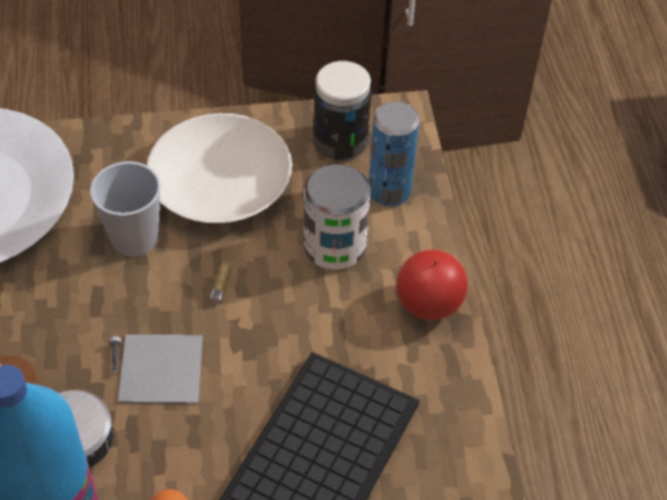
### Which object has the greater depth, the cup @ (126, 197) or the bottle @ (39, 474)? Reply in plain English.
Between the cup @ (126, 197) and the bottle @ (39, 474), the one lying at greater depth is the cup.

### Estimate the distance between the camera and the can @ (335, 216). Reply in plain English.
From the viewpoint of this photo, the can @ (335, 216) is 1.31 m away.

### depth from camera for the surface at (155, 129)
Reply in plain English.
The range from the camera to the surface at (155, 129) is 1.52 m.

